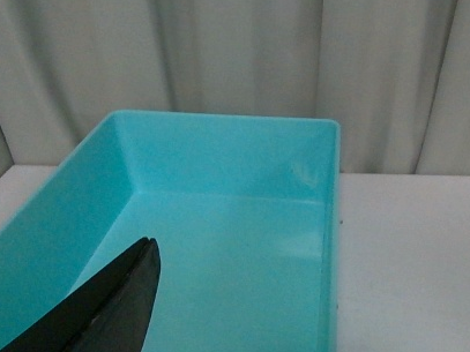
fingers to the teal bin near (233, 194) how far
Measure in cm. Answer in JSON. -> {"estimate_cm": 42.9}
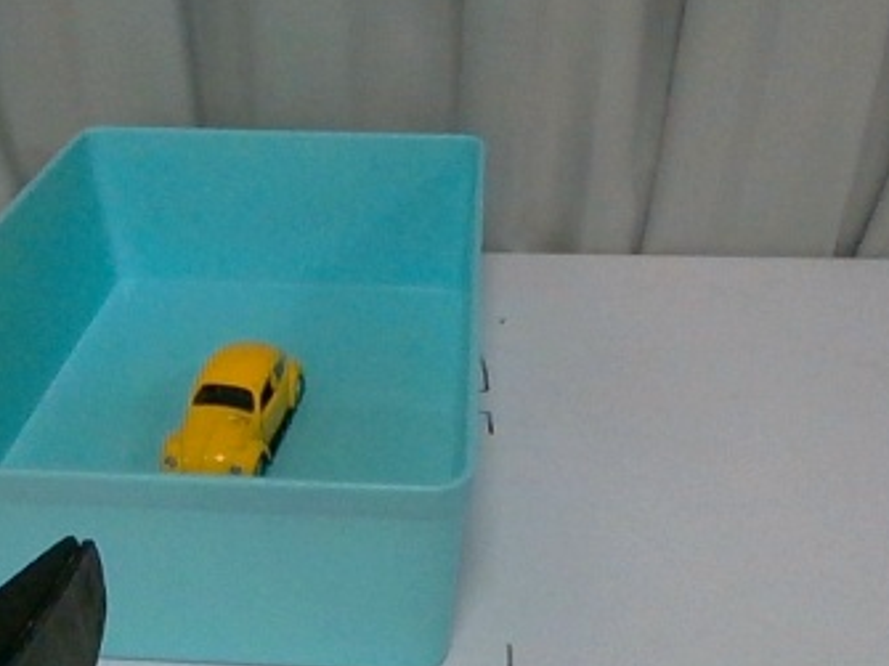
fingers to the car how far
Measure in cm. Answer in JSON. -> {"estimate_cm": 39.1}
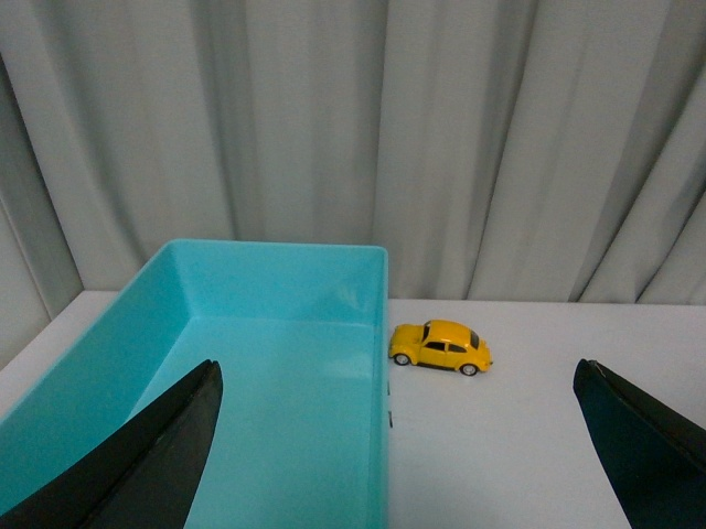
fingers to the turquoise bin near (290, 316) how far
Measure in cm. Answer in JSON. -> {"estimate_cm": 42.7}
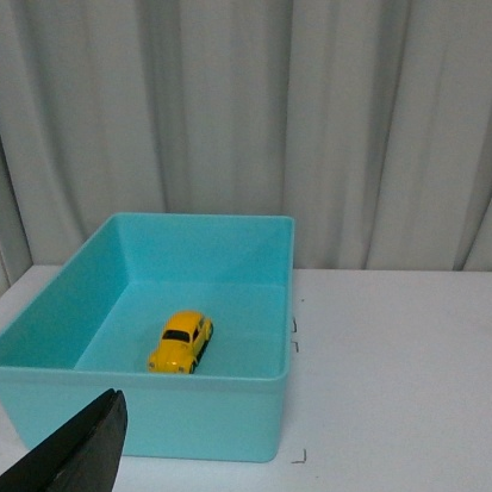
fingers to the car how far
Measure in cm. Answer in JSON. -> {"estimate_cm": 38.2}
